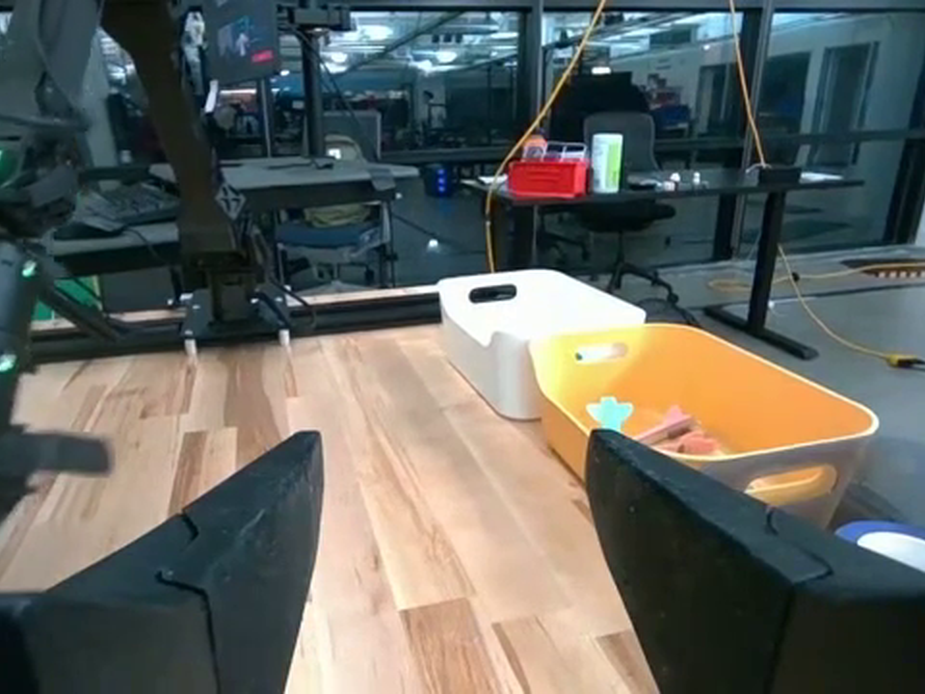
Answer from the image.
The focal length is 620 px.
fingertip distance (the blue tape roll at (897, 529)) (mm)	297
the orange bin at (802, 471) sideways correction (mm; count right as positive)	+201
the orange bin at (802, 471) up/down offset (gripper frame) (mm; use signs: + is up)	-123
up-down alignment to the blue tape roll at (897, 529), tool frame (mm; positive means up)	-129
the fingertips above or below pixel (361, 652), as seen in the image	above
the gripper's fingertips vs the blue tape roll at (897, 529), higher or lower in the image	higher
